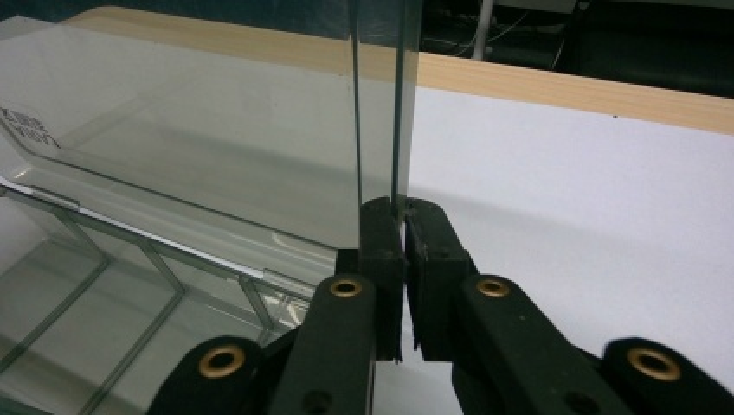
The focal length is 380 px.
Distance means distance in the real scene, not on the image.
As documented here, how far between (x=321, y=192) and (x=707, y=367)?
16.4 centimetres

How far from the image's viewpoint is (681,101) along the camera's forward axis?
0.30 m

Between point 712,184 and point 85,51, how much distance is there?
0.963ft

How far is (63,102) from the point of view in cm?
13.9

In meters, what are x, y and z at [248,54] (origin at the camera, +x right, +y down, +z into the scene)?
(-0.028, -0.036, 0.089)

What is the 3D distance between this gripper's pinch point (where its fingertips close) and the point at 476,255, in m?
0.09

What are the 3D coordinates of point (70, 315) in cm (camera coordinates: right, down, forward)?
(-13.5, 5.0, 17.1)

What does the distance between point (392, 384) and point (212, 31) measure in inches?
5.27

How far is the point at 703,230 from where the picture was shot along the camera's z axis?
0.19 m

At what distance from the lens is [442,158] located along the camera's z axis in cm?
23.3

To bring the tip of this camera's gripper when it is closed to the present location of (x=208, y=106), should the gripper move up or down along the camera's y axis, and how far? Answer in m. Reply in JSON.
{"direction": "up", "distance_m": 0.034}

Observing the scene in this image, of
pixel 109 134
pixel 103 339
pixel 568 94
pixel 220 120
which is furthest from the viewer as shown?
pixel 568 94

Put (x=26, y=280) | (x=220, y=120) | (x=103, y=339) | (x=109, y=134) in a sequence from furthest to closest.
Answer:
1. (x=26, y=280)
2. (x=103, y=339)
3. (x=109, y=134)
4. (x=220, y=120)

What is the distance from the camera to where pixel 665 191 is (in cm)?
20.6

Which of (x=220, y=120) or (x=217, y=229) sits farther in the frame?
(x=217, y=229)

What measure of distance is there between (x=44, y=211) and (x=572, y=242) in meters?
0.26

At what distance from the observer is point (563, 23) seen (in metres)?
1.68

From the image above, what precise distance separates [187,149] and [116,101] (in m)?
0.03

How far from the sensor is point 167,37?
94 millimetres

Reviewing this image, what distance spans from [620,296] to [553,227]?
0.04 meters

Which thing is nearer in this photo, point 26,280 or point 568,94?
point 26,280

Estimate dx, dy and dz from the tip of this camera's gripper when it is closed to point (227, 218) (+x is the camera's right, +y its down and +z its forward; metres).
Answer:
(-0.063, -0.002, 0.034)

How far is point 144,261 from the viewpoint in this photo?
176mm

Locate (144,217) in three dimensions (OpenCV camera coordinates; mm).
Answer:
(-98, 4, 165)

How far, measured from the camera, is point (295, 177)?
0.361 feet

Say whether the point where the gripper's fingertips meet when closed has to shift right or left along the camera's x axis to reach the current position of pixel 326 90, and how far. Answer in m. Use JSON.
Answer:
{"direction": "left", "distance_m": 0.018}

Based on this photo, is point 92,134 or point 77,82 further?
point 92,134
